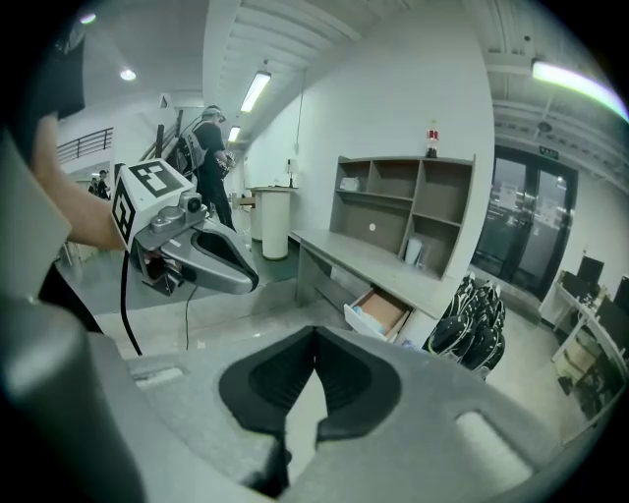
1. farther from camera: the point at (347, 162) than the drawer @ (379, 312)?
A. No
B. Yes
B. Yes
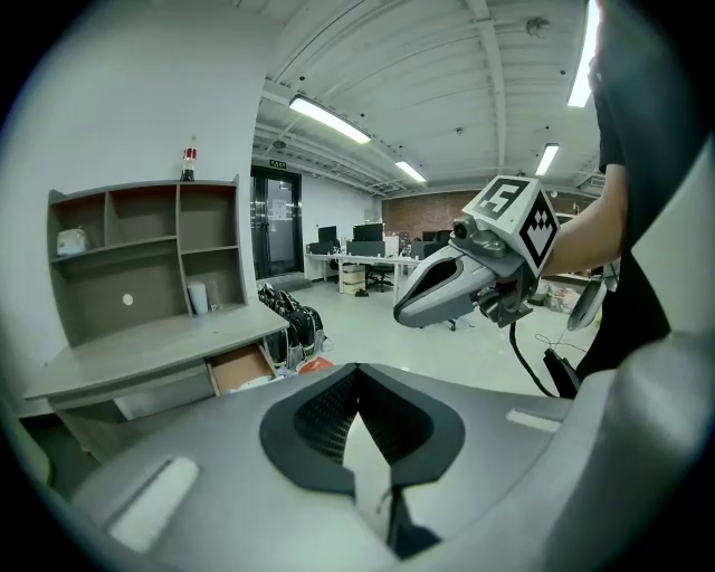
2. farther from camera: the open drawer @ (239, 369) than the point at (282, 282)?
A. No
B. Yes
A. No
